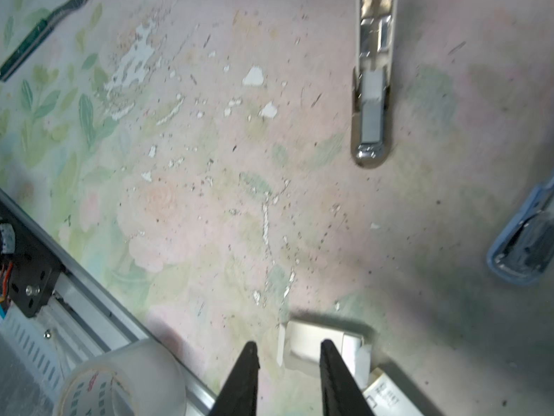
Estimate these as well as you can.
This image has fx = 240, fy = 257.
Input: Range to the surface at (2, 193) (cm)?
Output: Roughly 33.6 cm
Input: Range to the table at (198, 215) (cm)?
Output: Roughly 22.8 cm
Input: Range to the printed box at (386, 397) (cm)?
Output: Roughly 14.8 cm
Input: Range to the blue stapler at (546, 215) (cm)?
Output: Roughly 13.2 cm
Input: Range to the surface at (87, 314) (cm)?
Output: Roughly 26.3 cm
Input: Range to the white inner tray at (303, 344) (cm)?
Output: Roughly 17.9 cm
